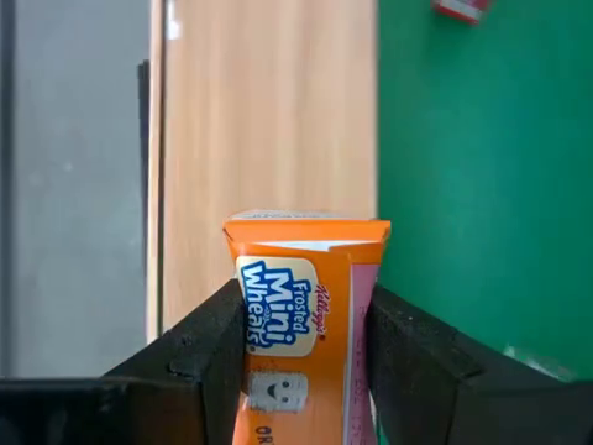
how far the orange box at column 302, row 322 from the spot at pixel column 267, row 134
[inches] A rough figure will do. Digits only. 11
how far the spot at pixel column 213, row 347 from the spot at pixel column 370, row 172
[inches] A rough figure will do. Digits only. 12
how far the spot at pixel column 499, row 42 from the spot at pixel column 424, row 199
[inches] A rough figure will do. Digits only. 6
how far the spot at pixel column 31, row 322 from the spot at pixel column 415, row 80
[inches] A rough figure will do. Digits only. 61
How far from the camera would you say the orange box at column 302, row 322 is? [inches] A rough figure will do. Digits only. 4
